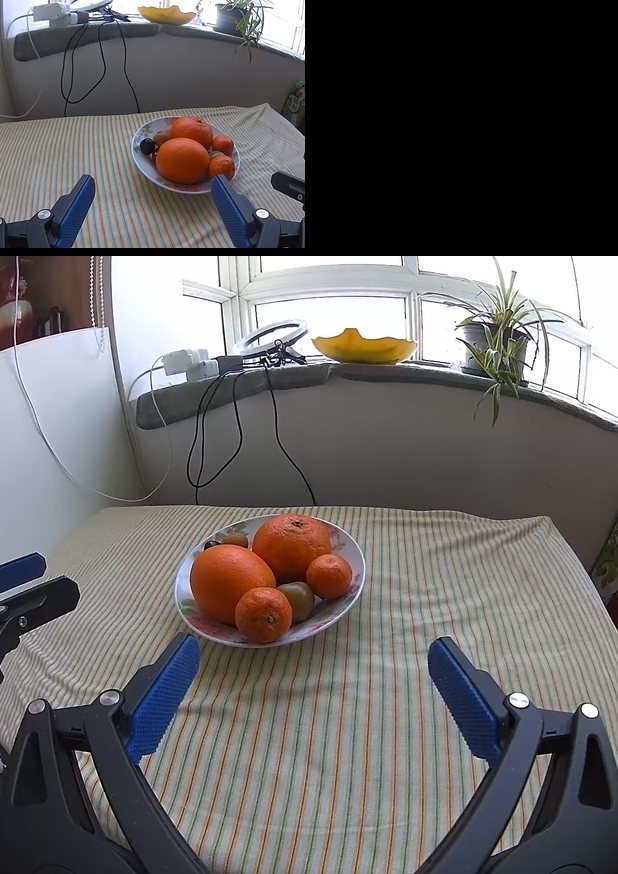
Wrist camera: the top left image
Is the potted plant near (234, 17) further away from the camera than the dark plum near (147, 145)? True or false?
True
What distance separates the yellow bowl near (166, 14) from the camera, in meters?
~0.44m
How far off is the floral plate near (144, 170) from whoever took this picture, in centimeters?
~24cm
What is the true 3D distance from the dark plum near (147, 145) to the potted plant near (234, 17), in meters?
~0.51m
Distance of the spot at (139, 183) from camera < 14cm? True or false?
False
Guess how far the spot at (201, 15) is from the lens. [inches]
~42in
